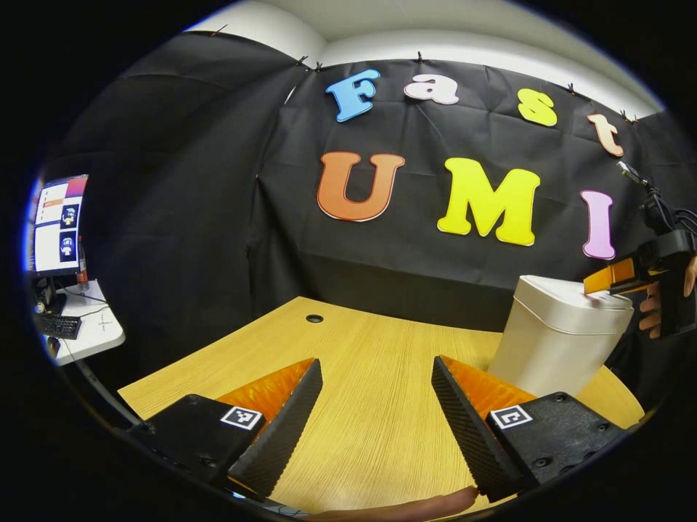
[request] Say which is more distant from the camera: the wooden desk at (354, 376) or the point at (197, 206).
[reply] Looks like the point at (197, 206).
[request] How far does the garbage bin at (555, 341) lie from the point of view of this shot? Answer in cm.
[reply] I'd estimate 20 centimeters.
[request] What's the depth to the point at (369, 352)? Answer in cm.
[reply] That's 51 centimeters.
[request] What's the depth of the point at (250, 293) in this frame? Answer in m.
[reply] 0.88 meters from the camera.
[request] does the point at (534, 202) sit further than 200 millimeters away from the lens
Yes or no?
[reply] yes
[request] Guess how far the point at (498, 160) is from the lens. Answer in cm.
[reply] Depth: 59 centimeters.
